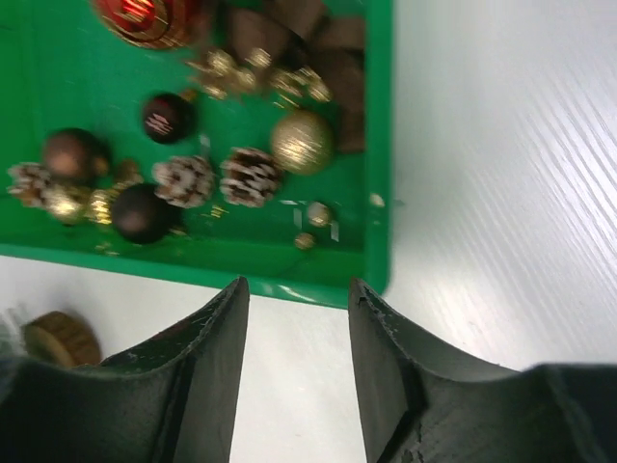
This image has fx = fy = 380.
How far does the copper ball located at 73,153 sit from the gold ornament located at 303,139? Looks like 7.8 inches.
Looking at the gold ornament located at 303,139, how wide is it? It measures about 1.4 inches.
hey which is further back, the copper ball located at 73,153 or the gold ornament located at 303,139 The copper ball, it's more distant.
